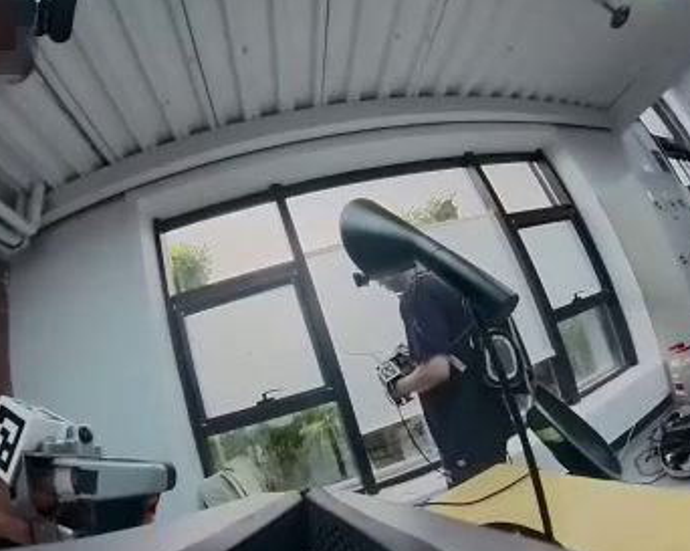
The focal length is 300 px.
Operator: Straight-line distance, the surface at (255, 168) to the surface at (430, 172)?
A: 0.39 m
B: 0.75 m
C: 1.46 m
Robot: C
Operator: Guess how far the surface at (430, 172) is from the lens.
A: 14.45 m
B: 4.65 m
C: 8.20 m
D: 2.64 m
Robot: D
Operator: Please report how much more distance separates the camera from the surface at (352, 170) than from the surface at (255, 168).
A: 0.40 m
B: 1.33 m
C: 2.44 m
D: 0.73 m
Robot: A
